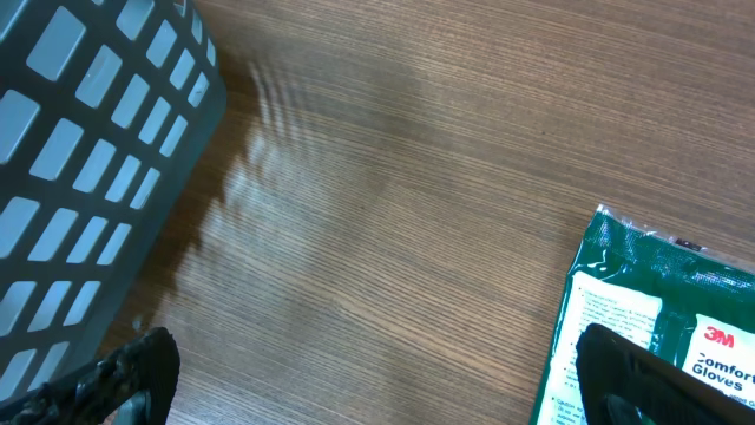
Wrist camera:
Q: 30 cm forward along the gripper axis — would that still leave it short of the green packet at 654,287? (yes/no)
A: No.
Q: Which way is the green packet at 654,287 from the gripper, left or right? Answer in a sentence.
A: To grasp the green packet at 654,287, the jaws have to slide right.
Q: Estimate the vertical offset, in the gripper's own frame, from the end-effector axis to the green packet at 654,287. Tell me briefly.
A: The gripper should go 7.2 cm down.
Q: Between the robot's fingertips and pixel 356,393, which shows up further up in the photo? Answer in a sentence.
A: The robot's fingertips are further up in the photo.
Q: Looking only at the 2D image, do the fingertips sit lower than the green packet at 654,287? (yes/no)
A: Yes.
